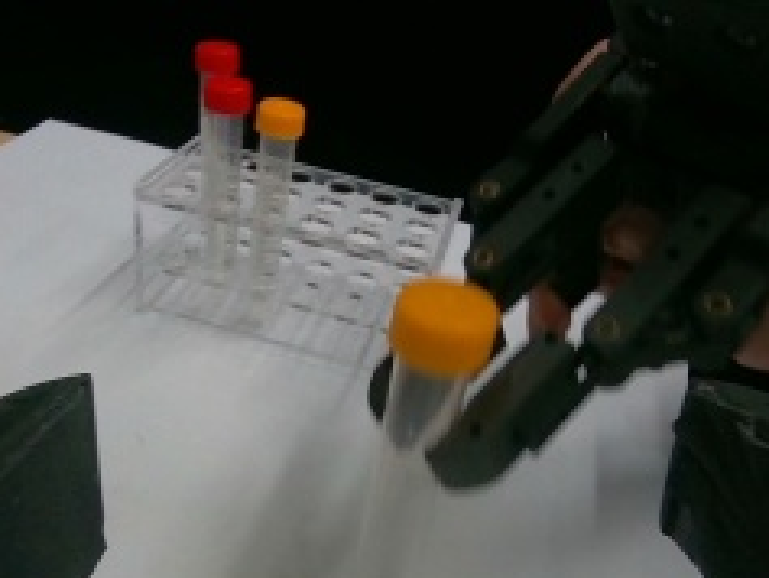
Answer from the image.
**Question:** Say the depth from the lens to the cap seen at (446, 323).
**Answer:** Around 13.6 cm

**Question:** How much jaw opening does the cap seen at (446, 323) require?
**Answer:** Around 2.0 cm

